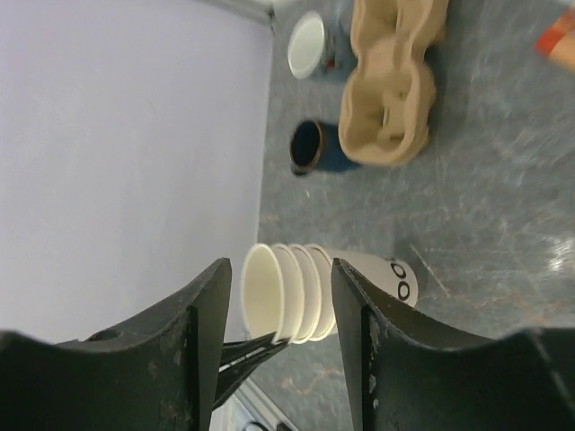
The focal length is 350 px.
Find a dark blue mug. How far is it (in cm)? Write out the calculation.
Position in the image: (306, 148)
Edges: (321, 122), (325, 170)
Size in pixels = √((325 - 321)² + (170 - 122)²) = 48 px
Actual size ≈ 5.8 cm
Depth = focal length × actual size / size in pixels = 350 × 5.8 / 48 = 42.3 cm
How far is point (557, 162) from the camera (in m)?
0.281
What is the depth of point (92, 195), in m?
0.584
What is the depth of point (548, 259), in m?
0.285
